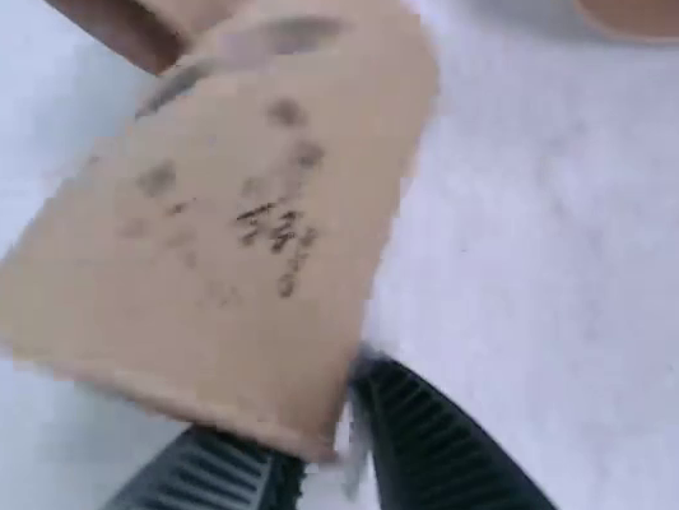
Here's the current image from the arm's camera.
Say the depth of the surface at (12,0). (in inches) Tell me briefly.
Along the camera's viewing axis, the surface at (12,0) is 7.3 inches out.
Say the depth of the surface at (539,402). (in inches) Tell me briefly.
Along the camera's viewing axis, the surface at (539,402) is 5.4 inches out.
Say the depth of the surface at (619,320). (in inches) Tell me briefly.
Along the camera's viewing axis, the surface at (619,320) is 5.3 inches out.
